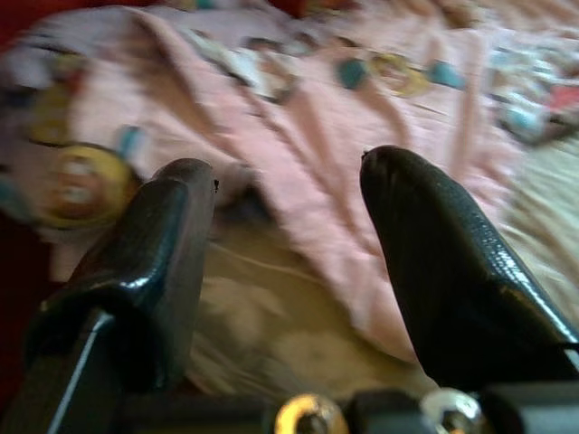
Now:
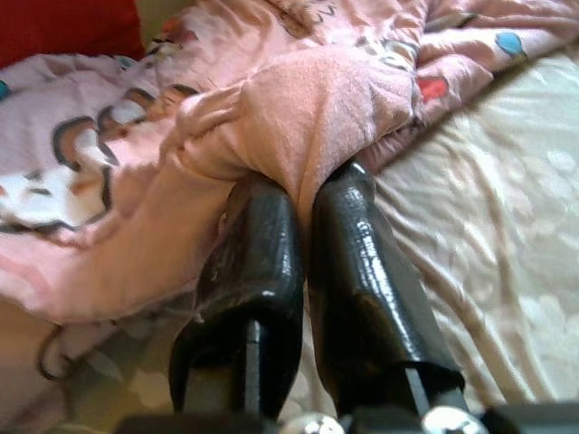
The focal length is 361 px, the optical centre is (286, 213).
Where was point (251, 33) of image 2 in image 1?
[413, 19]
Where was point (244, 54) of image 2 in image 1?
[405, 32]
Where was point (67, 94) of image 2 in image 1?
[254, 20]
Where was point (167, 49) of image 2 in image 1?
[336, 12]
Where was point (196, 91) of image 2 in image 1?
[360, 46]
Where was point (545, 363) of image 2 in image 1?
out of view
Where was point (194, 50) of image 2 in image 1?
[357, 17]
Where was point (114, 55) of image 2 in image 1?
[283, 10]
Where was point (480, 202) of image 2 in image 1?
out of view
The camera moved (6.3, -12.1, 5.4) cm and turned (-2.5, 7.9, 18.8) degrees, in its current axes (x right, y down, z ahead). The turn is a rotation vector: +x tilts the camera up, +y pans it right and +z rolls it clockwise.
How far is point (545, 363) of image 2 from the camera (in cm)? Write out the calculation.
Same point in image 1: out of view, so can't triangulate
Depth by eye ≈ 26.2 cm
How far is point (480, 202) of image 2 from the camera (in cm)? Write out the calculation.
Same point in image 1: out of view, so can't triangulate
Depth by eye ≈ 36.3 cm
